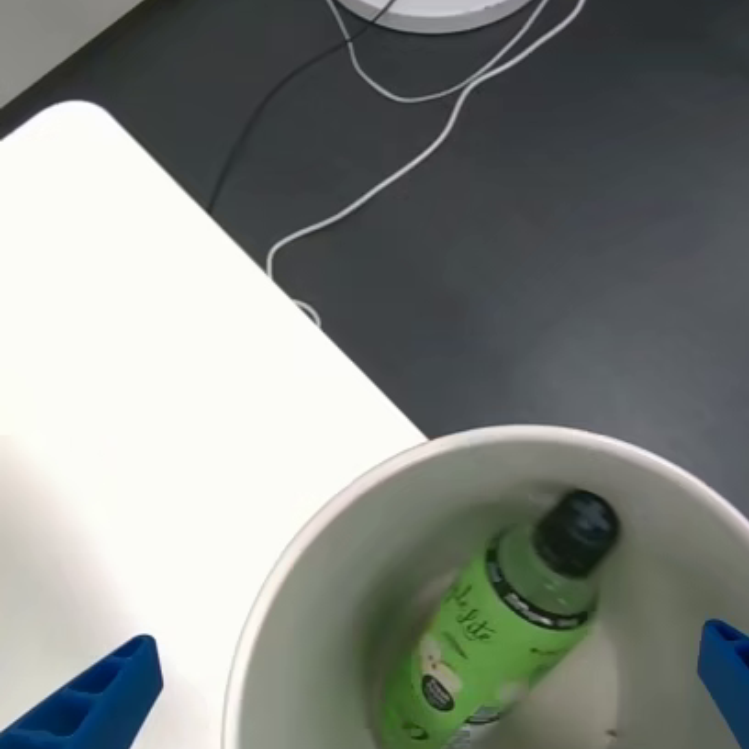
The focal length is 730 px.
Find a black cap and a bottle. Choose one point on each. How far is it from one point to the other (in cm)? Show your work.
Black cap: at (577, 531), depth ~ 28.6 cm
Bottle: at (518, 608), depth ~ 29.9 cm
Offset across the image ~ 4.0 cm
Depth offset = 29.9 - 28.6 = 1.3 cm
Straight-line distance = sqrt(offset across the image**2 + depth offset**2) = sqrt(4.0**2 + 1.3**2) = 4.2 cm
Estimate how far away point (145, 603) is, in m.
0.48
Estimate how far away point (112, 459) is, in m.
0.51
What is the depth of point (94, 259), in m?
0.56
